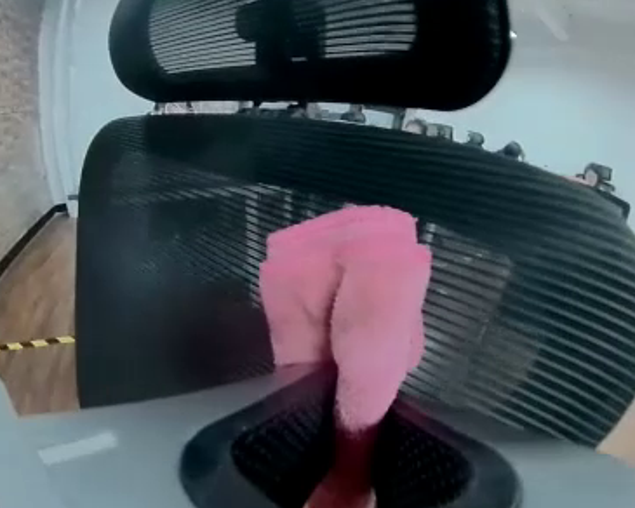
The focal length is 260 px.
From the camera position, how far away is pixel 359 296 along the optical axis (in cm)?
8.4

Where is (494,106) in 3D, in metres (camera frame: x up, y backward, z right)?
(2.073, -2.827, 2.439)

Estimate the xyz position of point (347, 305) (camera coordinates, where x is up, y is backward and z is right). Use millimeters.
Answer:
(-17, -86, 10)

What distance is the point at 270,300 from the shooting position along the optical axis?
0.10 meters

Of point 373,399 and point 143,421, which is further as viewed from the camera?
point 373,399

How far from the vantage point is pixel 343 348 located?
0.284 feet

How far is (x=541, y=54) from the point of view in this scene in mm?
2060

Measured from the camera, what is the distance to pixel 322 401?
8.9cm

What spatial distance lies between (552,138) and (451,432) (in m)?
3.83

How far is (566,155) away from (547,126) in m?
0.46

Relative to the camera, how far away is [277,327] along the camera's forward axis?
105 millimetres

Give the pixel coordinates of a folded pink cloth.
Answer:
(347, 294)

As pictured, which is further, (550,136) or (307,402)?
(550,136)

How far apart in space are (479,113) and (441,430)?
14.155ft

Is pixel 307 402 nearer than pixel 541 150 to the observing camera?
Yes

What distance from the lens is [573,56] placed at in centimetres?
172.2

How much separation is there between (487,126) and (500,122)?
0.19 m

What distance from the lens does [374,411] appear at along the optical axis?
0.08 metres
